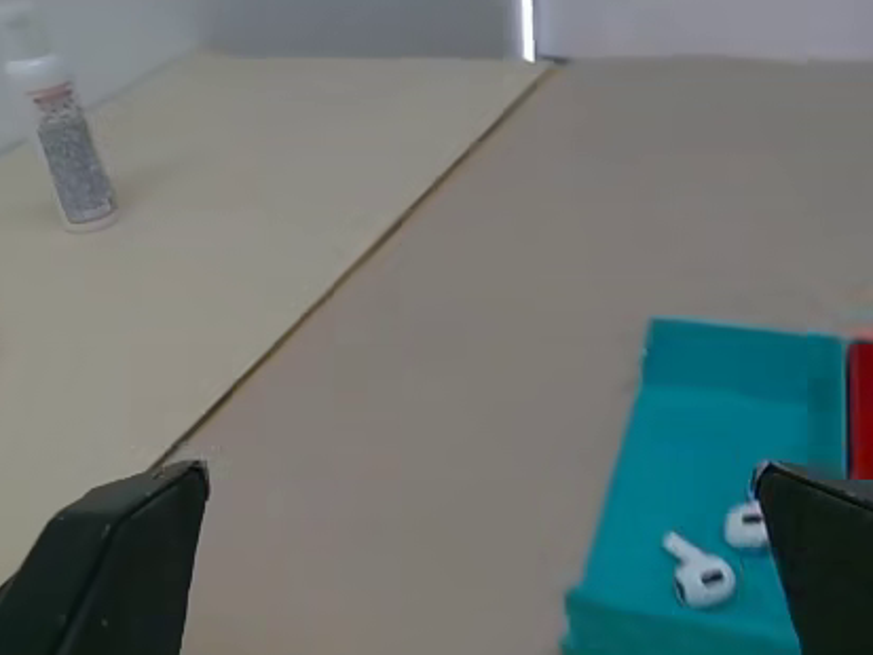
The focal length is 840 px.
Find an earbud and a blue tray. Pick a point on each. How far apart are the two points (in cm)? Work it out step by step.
Earbud: pixel (704, 577), depth ≈ 25.9 cm
Blue tray: pixel (732, 398), depth ≈ 33.2 cm
Offset across the image ≈ 7.2 cm
Depth offset = 33.2 - 25.9 = 7.3 cm
Distance = √(offset across the image² + depth offset²) = √(7.2² + 7.3²) = 10.3 cm
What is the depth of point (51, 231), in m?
0.541
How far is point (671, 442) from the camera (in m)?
0.316
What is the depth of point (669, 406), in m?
0.333
